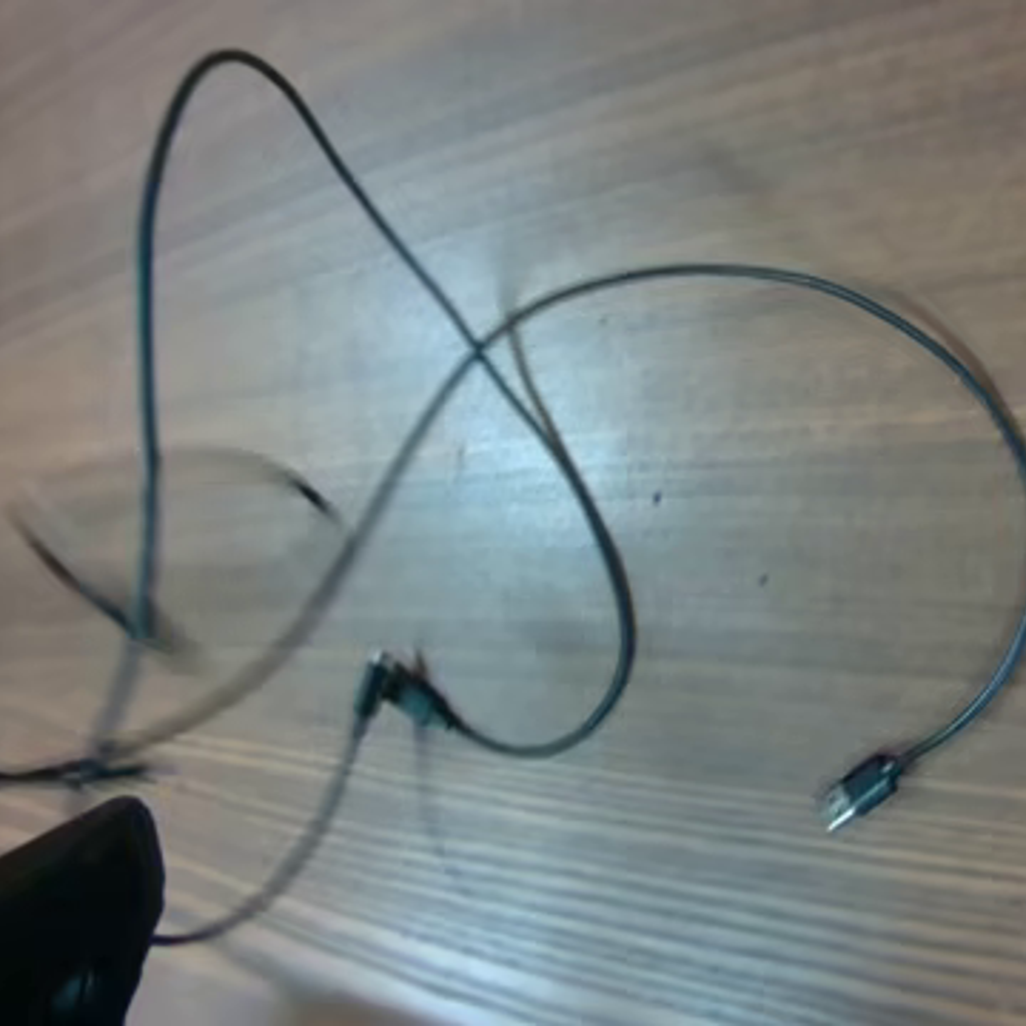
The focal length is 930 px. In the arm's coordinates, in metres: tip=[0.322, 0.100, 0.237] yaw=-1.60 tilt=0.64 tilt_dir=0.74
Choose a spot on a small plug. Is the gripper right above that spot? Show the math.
Small plug: at (864, 788)
Spot straight below the gripper: (959, 622)
Offset right in the picture ≈ -0.032 m
Offset up in the picture ≈ -0.061 m
Picture right, in the arm's axes = (cos(yaw), sin(yaw)) = (cos(-1.60), sin(-1.60)) = (-0.029, -1.000)
Picture up, in the arm's axes = (-sin(yaw), cos(yaw)) = (1.000, -0.029)
Move = offset right × picture right + offset up × picture up = -0.032 × (-0.029, -1.000) + (-0.061) × (1.000, -0.029) = (-0.060, 0.034) m
Target = tip + move = (0.322, 0.100) + (-0.060, 0.034) = (0.262, 0.134) m
Length of the move = √((-0.060)² + 0.034²) = 0.069 m
Lined up (within 0.02 m)? 0.069 ≥ 0.02, so no
